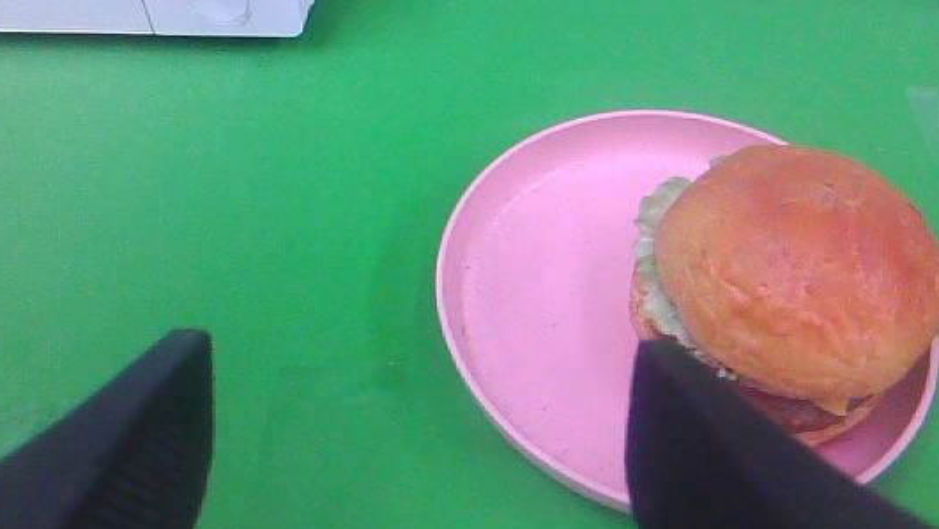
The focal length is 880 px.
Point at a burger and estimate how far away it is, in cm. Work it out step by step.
Position in the image: (791, 278)
Endpoints: (658, 189), (919, 359)
Span in the image = √((919 - 658)² + (359 - 189)²) = 311 px
Actual span ≈ 11.5 cm
Distance = focal length · actual span / span in the image = 880 · 11.5 / 311 = 32.5 cm
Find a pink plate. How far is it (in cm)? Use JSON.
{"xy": [543, 296], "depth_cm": 40.9}
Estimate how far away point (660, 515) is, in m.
0.11
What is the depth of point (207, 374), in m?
0.11
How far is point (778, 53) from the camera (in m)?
0.52
